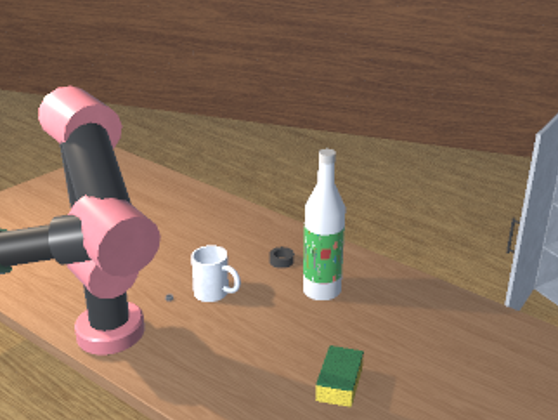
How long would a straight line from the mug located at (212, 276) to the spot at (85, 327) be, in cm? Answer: I get 23 centimetres.
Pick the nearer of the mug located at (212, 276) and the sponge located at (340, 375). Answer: The sponge, I think.
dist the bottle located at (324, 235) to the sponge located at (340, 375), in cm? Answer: Around 27 centimetres, point to point.
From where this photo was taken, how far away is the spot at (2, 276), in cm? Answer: It's 142 centimetres away.
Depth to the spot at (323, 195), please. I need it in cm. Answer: Its depth is about 123 centimetres.
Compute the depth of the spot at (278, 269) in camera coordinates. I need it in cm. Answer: About 142 centimetres from the camera.
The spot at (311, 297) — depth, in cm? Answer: Around 134 centimetres.
